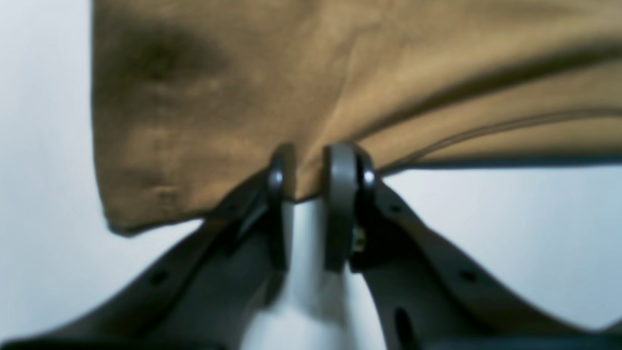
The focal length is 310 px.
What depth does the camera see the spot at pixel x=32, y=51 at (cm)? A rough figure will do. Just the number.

9

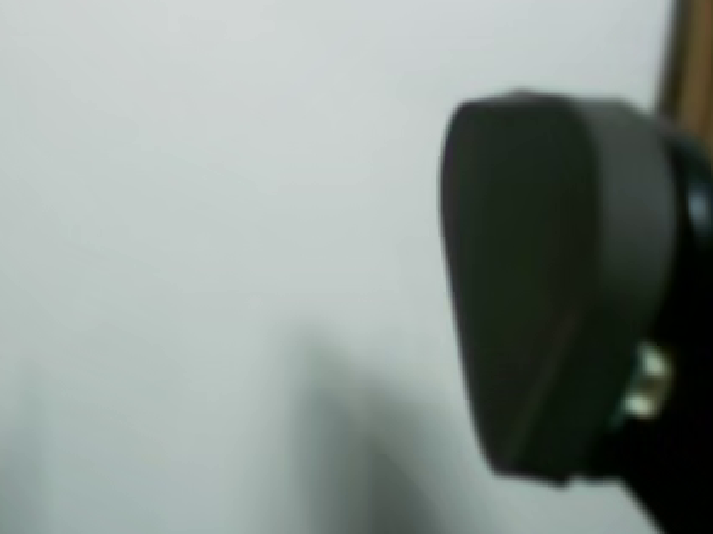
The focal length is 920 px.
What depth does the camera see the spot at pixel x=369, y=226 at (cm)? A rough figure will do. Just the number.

21

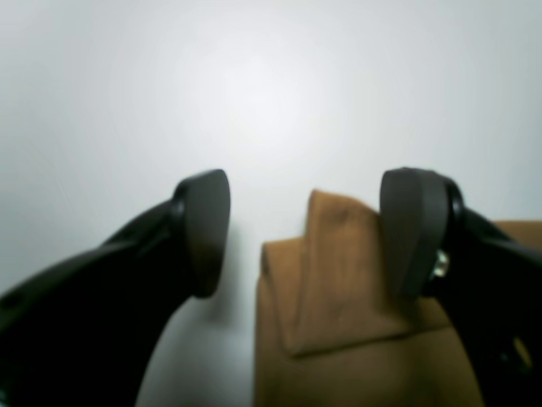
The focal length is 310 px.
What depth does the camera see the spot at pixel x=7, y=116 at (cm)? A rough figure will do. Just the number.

16

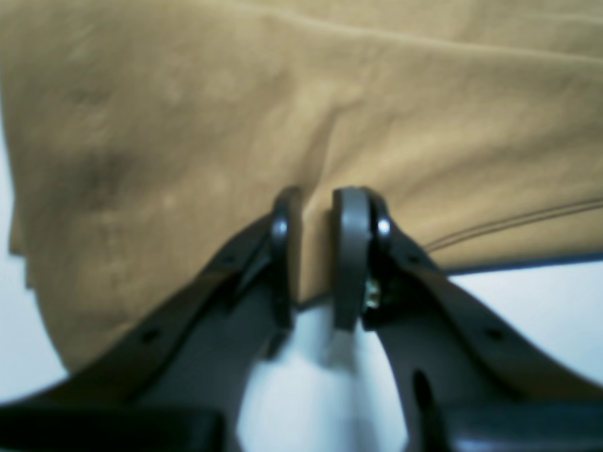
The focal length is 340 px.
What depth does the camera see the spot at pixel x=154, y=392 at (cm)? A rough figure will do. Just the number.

5

